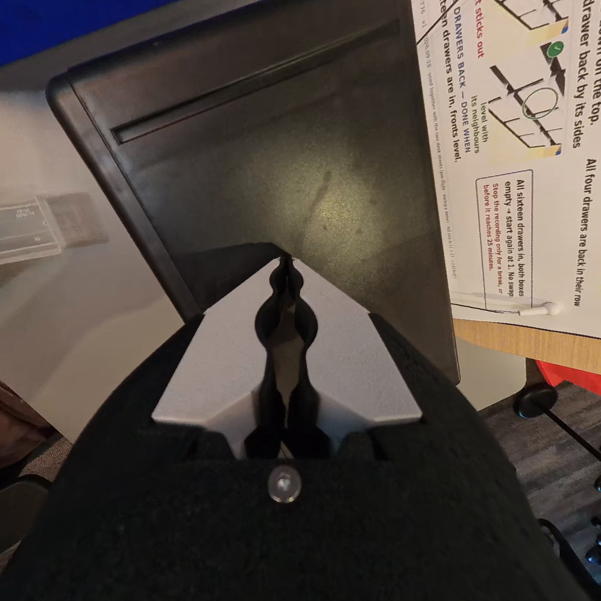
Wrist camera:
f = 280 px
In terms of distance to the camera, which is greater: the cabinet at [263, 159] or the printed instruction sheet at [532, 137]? the printed instruction sheet
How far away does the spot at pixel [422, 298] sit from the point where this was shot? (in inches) 7.3 inches
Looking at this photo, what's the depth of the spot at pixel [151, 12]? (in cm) 24.7 centimeters
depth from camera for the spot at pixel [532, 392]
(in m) 1.622 meters
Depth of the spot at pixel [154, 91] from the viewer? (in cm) 11.0 centimeters
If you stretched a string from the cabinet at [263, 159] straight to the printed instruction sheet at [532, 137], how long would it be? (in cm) 18.4 centimeters
